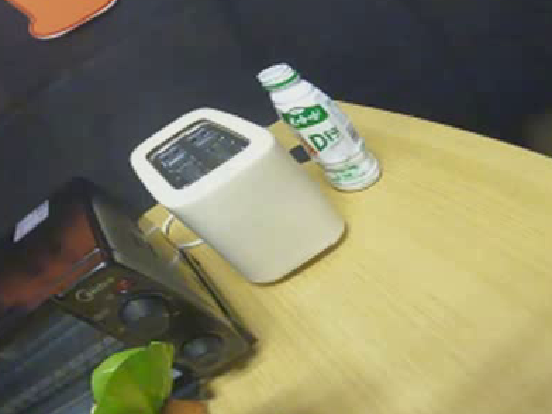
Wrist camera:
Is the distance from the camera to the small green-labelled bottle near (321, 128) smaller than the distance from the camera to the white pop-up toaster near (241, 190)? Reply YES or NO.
NO
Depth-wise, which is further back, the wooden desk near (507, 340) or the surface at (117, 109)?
the surface at (117, 109)
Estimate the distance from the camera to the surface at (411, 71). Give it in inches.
33.3 inches
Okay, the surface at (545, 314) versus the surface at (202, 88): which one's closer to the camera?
the surface at (545, 314)
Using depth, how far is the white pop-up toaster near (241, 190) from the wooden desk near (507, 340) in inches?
9.8 inches
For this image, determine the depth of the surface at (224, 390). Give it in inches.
14.9 inches
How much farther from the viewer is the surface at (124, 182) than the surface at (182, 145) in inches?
11.0 inches
